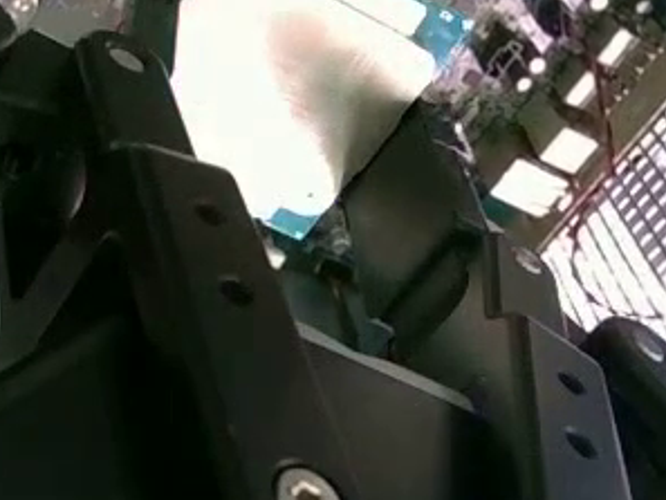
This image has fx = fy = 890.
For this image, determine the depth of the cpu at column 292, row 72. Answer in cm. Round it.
14 cm.
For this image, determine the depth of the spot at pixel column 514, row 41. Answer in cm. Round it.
31 cm.
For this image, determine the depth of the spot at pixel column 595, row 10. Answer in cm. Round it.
30 cm.
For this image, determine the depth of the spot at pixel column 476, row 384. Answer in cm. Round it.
10 cm.
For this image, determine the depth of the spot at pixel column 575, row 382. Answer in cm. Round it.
10 cm.
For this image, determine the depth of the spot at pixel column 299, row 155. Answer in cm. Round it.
15 cm.
